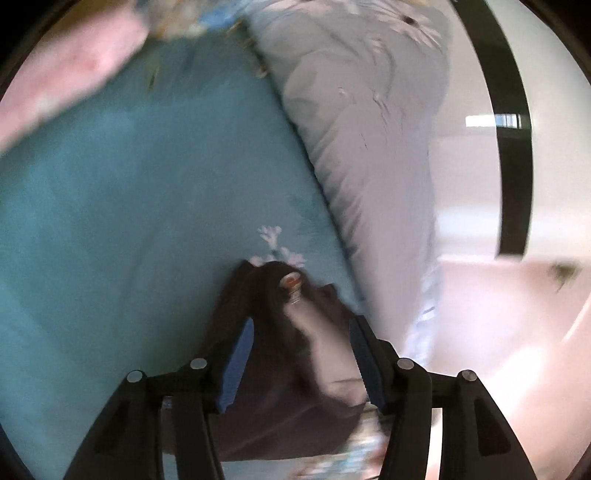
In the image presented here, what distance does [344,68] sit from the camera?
0.277m

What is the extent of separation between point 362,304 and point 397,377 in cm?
38.9

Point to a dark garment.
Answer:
[281,369]

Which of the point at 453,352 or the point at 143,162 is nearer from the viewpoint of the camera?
the point at 143,162

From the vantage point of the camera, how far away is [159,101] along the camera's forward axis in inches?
5.77

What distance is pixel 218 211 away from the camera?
21.2 cm

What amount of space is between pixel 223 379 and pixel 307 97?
0.313m

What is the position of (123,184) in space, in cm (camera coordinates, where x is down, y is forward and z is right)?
(-6.0, 13.7, -14.3)

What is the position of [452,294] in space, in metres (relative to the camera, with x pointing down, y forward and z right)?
(0.405, 2.019, 1.671)

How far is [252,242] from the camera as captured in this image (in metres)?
0.245

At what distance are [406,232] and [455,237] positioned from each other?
137.0 centimetres

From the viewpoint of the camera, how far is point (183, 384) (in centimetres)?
6.9

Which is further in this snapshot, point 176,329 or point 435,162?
point 435,162

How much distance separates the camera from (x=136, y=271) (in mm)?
152

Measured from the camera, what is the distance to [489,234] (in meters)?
1.303

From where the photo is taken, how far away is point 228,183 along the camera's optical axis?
218 millimetres

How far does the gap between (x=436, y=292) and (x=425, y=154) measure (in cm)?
73.2

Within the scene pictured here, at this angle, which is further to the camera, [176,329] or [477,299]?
[477,299]
